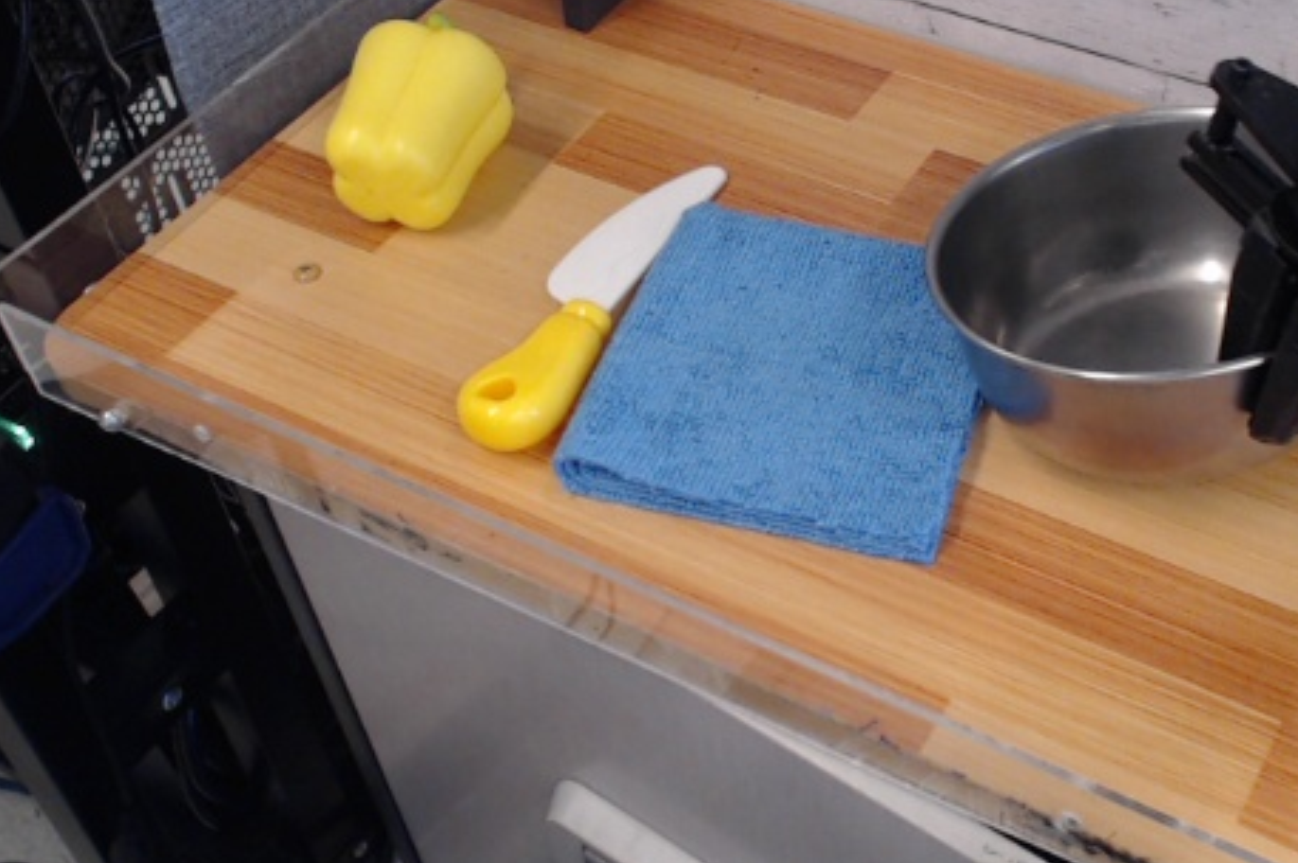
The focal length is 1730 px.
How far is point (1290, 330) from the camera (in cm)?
39.9
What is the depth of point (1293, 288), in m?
0.386
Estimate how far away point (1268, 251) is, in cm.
37.9
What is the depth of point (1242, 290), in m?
0.390
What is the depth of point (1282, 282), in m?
0.382
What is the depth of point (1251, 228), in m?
0.382
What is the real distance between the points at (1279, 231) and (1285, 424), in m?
0.045
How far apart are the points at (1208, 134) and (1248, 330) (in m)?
0.048
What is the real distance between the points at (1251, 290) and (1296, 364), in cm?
2.0
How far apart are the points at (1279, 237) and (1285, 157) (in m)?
0.017
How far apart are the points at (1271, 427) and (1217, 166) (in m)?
0.062
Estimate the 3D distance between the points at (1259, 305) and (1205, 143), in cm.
4.3
